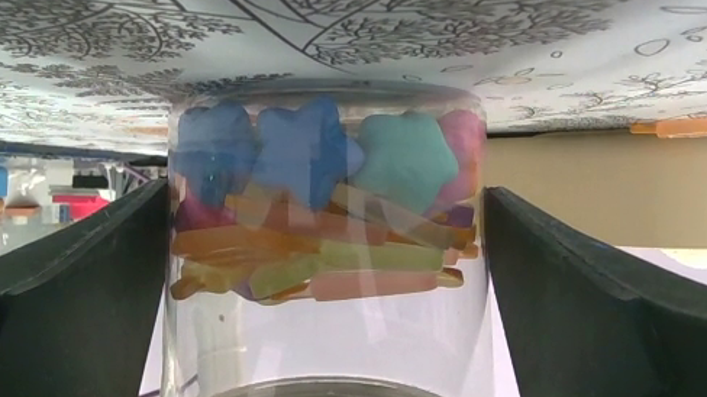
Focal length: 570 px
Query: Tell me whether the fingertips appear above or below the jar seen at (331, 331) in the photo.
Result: above
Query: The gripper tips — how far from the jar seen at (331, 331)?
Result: 44 mm
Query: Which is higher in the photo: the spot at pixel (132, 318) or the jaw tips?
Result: the jaw tips
